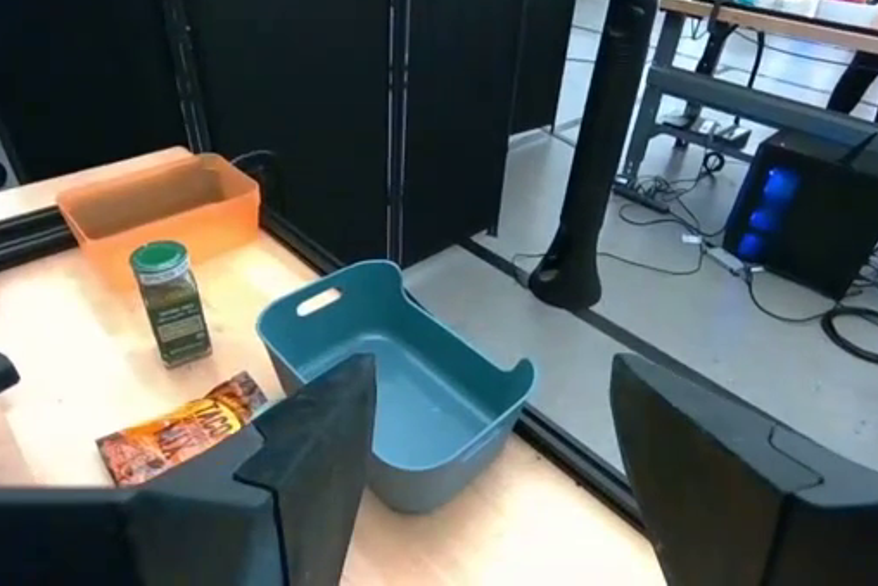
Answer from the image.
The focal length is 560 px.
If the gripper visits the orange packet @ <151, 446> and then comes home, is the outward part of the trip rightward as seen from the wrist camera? No.
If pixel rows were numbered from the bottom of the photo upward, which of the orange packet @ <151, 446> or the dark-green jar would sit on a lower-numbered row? The orange packet.
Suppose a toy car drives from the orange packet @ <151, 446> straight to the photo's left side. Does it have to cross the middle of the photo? No.
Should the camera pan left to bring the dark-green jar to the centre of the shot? Yes.
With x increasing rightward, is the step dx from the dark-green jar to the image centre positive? Yes.
